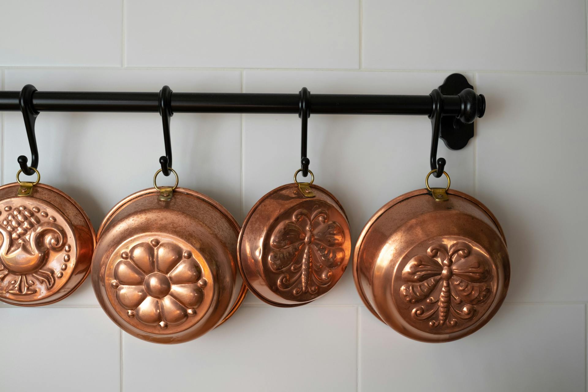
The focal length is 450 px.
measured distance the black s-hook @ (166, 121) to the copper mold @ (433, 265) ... 0.237 m
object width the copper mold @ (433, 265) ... 0.124 m
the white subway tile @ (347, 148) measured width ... 0.200 m
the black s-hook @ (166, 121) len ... 0.070 m
